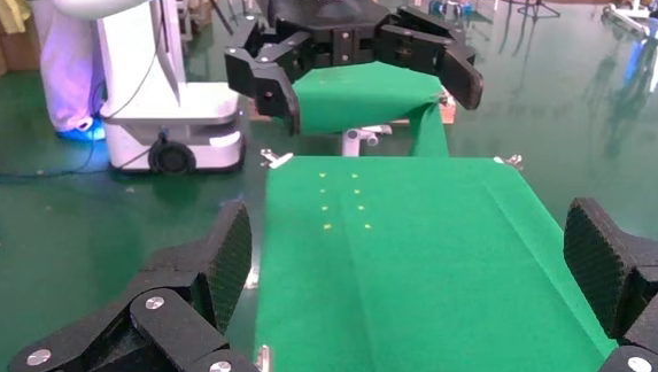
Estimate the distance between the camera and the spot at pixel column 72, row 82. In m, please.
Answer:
Depth: 2.20 meters.
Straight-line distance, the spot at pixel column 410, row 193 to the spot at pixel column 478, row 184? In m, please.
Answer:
Somewhere around 0.15 meters.
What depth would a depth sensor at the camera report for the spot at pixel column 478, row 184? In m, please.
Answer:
About 1.03 meters from the camera.
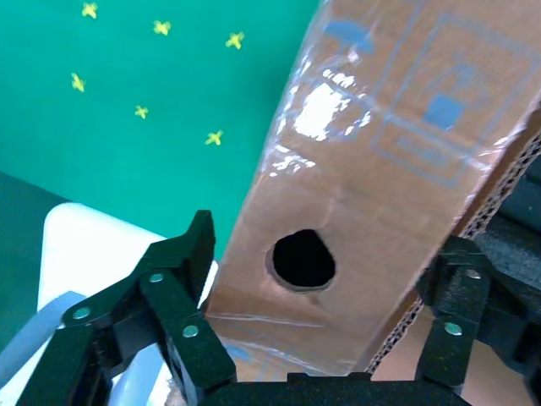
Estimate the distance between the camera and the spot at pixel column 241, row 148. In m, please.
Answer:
Depth: 0.34 meters.
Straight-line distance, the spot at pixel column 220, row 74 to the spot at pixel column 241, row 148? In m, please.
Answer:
Somewhere around 0.07 meters.
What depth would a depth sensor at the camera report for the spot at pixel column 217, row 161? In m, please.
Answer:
About 0.35 meters from the camera.
